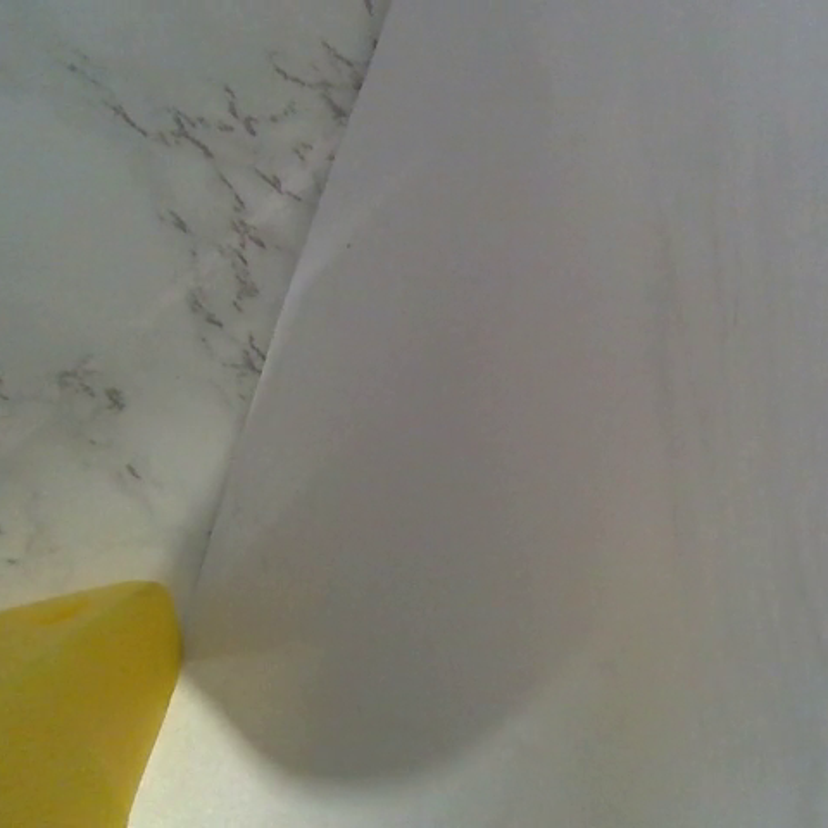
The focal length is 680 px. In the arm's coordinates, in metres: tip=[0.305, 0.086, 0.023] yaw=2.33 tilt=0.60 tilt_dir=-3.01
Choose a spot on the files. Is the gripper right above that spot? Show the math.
Files: at (644, 395)
Where the gripper would land: (476, 591)
Gap right in the picture ≈ 0.030 m
Gap up in the picture ≈ 0.031 m
Picture right, in the arm's axes = (cos(yaw), sin(yaw)) = (cos(2.33), sin(2.33)) = (-0.688, 0.725)
Picture up, in the arm's axes = (-sin(yaw), cos(yaw)) = (-0.725, -0.688)
Move = gap right * picture right + gap up * picture up = 0.030 * (-0.688, 0.725) + 0.031 * (-0.725, -0.688) = (-0.043, 0.000) m
New position = tip + move = (0.305, 0.086) + (-0.043, 0.000) = (0.262, 0.086) m
Length of the move = sqrt((-0.043)^2 + 0.000^2) = 0.043 m
Lined up (within 0.02 m)? 0.043 >= 0.02, so no
